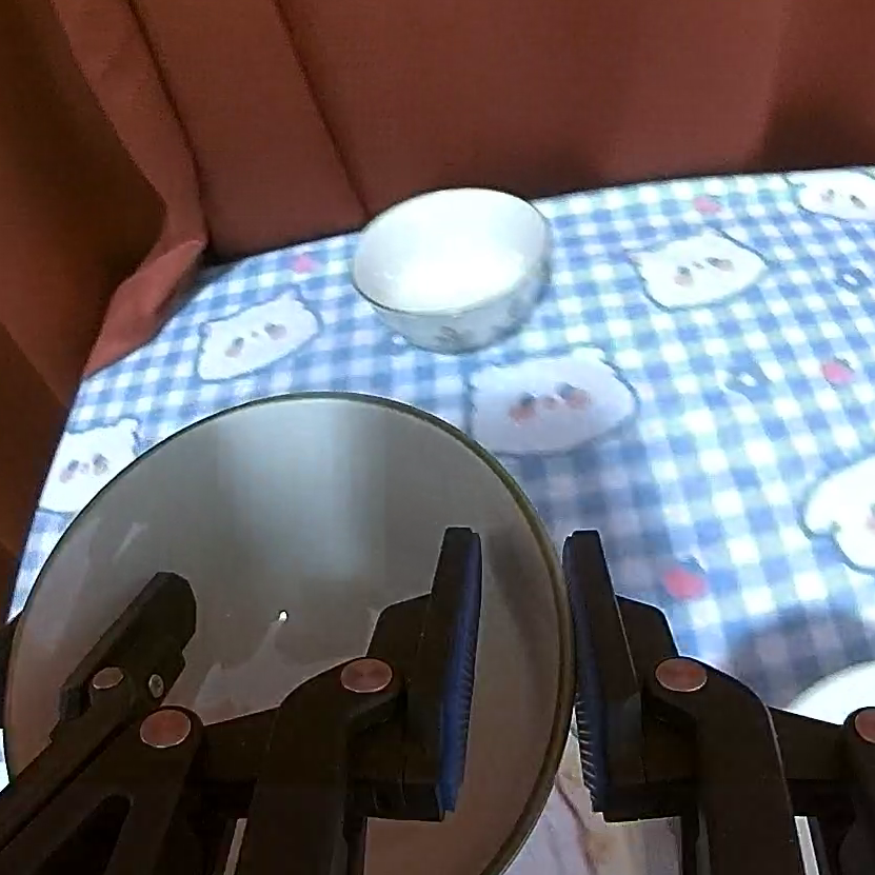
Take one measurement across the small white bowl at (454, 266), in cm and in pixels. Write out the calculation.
Real size ≈ 12.2 cm
Edge pixels: (352, 270), (548, 270)
Size in pixels = 548 - 352 = 196 px
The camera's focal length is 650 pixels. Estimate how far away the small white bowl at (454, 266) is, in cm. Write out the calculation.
Depth = focal length · real size / size in pixels = 650 · 12.2 / 196 = 40.5 cm
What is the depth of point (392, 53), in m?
0.410
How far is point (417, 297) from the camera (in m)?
0.425
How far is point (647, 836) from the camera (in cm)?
23.2
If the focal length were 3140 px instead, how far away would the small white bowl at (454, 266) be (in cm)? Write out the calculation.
Depth = focal length · real size / size in pixels = 3140 · 12.2 / 196 = 195.4 cm
